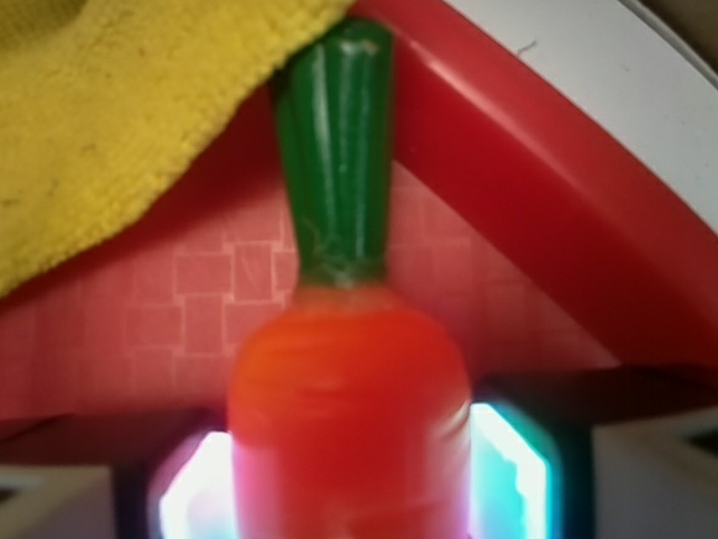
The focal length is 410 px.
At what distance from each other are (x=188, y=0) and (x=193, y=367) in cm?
5.3

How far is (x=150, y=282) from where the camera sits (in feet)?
0.214

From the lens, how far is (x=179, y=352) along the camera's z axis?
0.212ft

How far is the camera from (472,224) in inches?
2.67

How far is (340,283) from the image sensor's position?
0.173ft

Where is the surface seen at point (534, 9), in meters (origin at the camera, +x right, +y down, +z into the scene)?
(0.035, -0.052, 0.078)

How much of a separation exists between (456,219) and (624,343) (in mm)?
33

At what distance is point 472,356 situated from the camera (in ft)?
0.219

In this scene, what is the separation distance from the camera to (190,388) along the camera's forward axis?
0.064 meters

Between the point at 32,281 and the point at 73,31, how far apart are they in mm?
42

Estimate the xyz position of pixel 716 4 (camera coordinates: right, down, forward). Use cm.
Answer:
(7.2, -5.3, 7.2)

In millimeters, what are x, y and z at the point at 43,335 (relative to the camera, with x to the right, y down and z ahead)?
(-53, 11, 64)

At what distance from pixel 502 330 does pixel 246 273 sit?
0.043 metres

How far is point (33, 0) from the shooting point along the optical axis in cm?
6.0

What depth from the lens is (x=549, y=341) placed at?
68 millimetres

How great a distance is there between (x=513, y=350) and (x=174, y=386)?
2.19 inches

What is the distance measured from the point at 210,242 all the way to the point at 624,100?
3.25 inches

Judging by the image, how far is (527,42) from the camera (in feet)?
0.253
